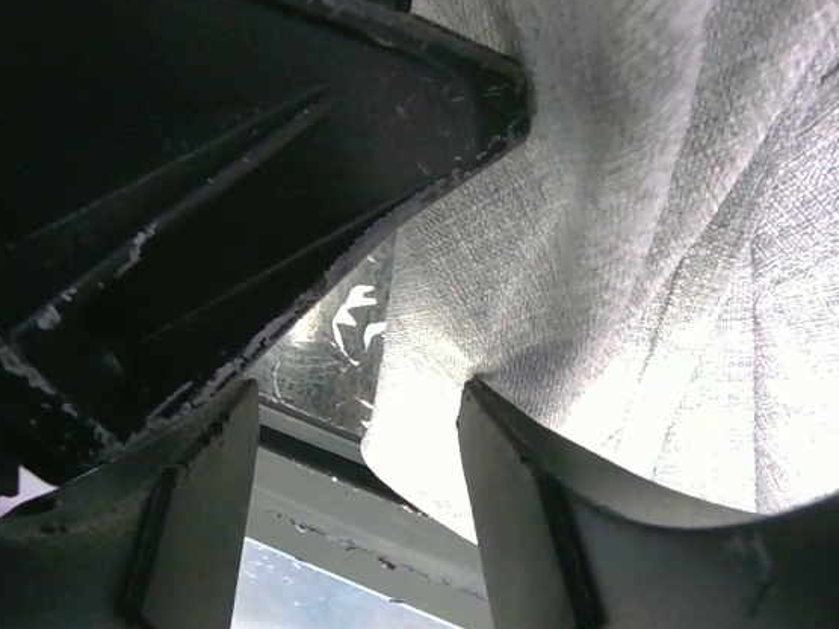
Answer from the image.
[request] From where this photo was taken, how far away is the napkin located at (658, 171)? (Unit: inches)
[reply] 4.0 inches
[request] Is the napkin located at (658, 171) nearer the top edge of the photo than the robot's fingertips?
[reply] yes
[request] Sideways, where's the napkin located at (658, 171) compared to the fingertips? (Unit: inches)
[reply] 2.1 inches to the right
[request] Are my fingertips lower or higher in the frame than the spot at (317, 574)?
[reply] higher
